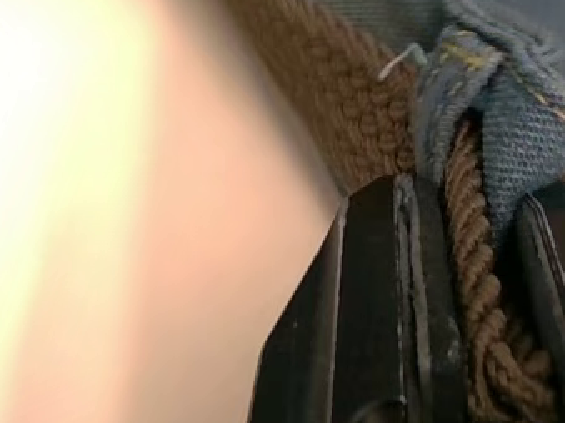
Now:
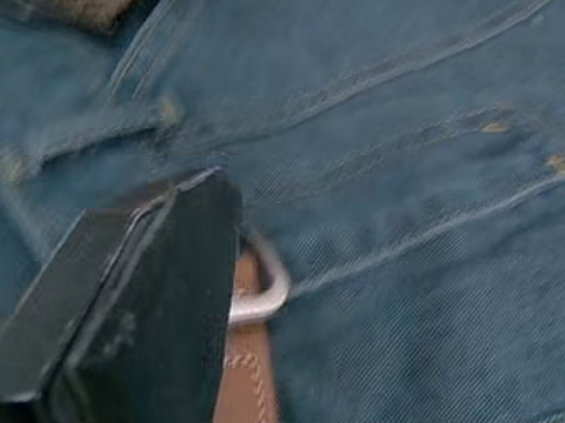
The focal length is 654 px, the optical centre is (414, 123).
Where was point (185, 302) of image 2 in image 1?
on the gripper
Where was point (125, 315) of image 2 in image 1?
on the gripper
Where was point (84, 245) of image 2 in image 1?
on the gripper
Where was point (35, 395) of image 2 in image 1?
on the gripper
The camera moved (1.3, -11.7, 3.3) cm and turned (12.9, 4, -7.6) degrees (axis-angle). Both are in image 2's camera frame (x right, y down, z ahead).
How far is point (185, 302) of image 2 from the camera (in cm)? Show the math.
In image 1: it moves with the camera, so can't triangulate
Estimated depth ≈ 7.6 cm
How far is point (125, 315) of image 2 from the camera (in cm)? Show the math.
In image 1: it moves with the camera, so can't triangulate
Estimated depth ≈ 6.2 cm
